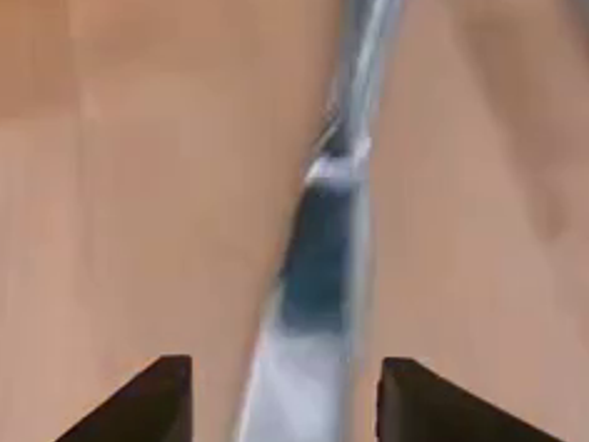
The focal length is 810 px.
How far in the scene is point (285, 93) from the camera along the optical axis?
19.9cm

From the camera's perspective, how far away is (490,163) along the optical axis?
0.189m

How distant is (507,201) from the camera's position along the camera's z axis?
0.605ft

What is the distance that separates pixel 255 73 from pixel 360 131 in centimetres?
3.1

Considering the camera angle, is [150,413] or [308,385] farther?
[308,385]

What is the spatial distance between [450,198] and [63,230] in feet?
0.285

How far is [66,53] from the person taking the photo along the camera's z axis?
20.5 cm

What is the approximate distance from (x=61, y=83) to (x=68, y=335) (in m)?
0.069

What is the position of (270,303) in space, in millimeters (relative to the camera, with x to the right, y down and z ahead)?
(-6, 17, 171)

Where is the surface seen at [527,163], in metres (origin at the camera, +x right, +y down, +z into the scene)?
(0.051, -0.013, 0.189)

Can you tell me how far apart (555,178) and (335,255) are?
5.3 centimetres

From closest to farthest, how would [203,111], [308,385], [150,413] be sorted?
[150,413] < [308,385] < [203,111]

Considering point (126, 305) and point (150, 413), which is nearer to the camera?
point (150, 413)

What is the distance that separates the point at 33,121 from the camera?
19.5 cm

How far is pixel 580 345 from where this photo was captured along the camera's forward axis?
16.8 centimetres

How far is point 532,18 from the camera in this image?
0.693 feet

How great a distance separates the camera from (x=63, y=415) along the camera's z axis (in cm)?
15.8

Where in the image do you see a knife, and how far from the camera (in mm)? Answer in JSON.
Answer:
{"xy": [303, 298], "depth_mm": 170}
